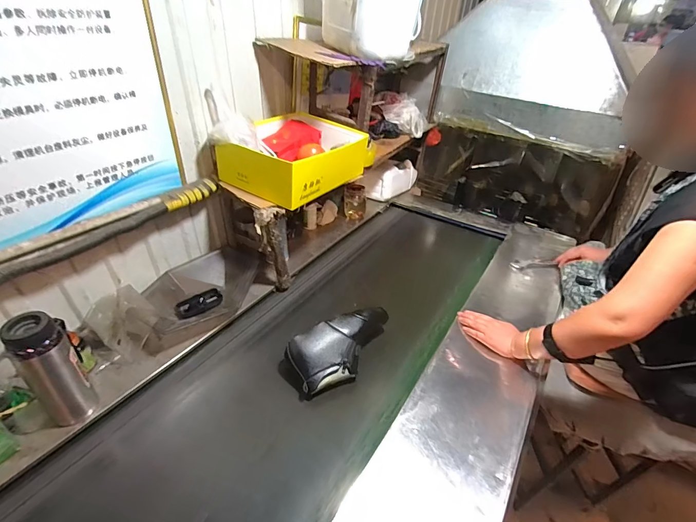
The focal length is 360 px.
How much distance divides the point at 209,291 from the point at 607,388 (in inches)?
44.62

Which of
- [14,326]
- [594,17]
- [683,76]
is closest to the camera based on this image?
[14,326]

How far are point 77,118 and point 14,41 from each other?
17.0 centimetres

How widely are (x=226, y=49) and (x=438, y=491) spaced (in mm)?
1096

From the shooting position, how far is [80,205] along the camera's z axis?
0.875 metres

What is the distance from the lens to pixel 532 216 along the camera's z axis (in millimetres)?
1688

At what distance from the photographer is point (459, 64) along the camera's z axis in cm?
142.8

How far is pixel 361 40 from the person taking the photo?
0.906m

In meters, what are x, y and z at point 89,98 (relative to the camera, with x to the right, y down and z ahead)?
(-0.519, -0.327, 0.725)

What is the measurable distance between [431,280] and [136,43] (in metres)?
0.999

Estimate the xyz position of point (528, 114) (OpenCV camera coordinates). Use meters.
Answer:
(0.701, -0.570, 1.399)

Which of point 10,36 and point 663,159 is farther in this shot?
point 663,159

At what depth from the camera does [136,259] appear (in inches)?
41.06

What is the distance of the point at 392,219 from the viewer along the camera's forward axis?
1.613 meters

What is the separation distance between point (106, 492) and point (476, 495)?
2.221 feet

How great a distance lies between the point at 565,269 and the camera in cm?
115.9

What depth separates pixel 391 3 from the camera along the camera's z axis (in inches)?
34.14

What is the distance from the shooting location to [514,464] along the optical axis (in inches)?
26.96

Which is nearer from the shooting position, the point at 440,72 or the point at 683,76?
the point at 683,76

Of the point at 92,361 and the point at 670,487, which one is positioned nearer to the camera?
the point at 92,361

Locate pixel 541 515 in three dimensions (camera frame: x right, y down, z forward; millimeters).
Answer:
(731, 961, 1358)

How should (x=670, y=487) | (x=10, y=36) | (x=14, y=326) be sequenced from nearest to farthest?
(x=10, y=36) → (x=14, y=326) → (x=670, y=487)

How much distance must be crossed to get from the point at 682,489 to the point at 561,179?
4.498ft
